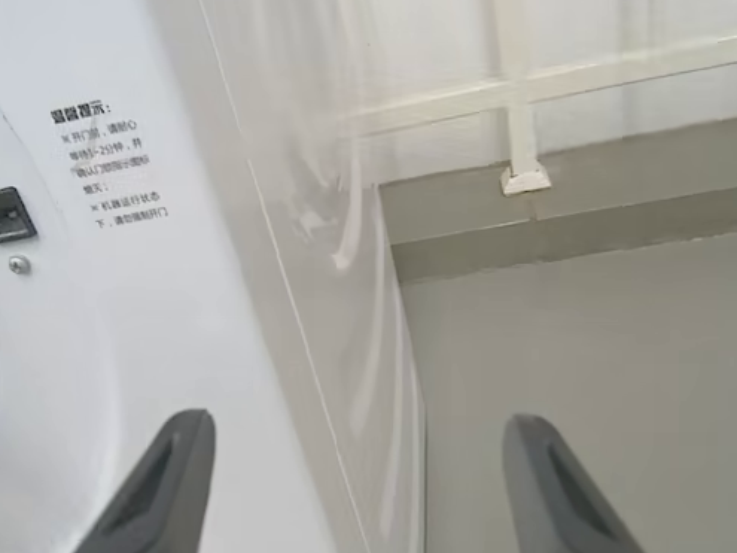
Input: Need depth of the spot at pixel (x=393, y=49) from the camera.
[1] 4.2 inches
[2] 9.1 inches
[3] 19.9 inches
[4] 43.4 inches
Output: [4] 43.4 inches
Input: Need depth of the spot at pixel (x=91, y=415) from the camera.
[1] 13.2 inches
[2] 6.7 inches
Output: [1] 13.2 inches
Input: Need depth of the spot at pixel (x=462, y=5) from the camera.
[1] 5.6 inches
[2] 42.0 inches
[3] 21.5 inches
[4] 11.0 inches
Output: [2] 42.0 inches
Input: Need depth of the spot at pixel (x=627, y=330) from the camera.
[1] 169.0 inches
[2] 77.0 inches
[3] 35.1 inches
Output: [3] 35.1 inches
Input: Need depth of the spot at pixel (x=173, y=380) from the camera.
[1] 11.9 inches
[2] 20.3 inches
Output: [1] 11.9 inches
